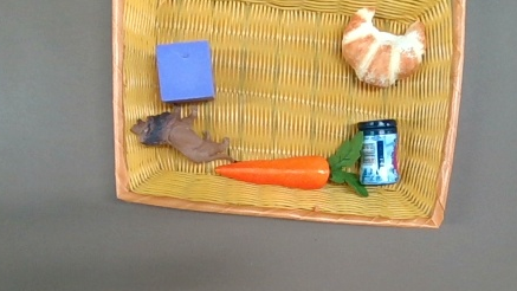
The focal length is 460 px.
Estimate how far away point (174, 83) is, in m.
0.515
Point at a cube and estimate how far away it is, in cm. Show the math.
Position in the image: (185, 66)
Opposite edges: (182, 43), (188, 101)
Size in the image = sqrt((188 - 182)^2 + (101 - 43)^2) = 58 px
True size: about 6.3 cm
Depth = focal length * true size / size in the image = 460 * 6.3 / 58 = 50.0 cm
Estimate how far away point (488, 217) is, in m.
0.614
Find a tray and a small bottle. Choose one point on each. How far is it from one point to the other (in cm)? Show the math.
Tray: at (271, 15), depth: about 56.7 cm
Small bottle: at (380, 169), depth: about 55.5 cm
Difference in the image plane: about 23.3 cm
Depth difference = 56.7 - 55.5 = 1.2 cm
Distance = sqrt(difference in the image plane^2 + depth difference^2) = sqrt(23.3^2 + 1.2^2) = 23.3 cm
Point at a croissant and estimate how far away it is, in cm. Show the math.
Position in the image: (382, 57)
Opposite edges: (342, 39), (421, 59)
Size in the image = sqrt((421 - 342)^2 + (59 - 39)^2) = 81 px
True size: about 9.6 cm
Depth = focal length * true size / size in the image = 460 * 9.6 / 81 = 54.5 cm
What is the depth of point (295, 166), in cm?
56.9
